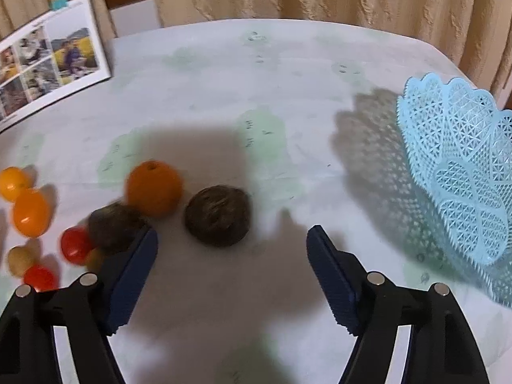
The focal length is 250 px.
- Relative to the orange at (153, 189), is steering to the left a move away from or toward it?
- toward
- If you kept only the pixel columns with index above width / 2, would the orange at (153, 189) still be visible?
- no
